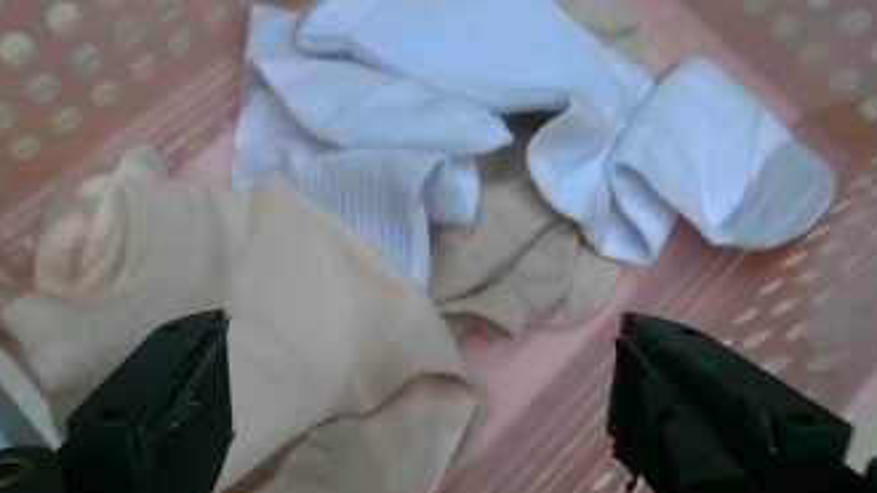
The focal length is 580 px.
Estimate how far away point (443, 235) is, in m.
0.179
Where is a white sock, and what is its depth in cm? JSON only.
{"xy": [710, 161], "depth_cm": 21.0}
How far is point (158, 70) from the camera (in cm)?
19.3
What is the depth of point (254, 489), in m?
0.143
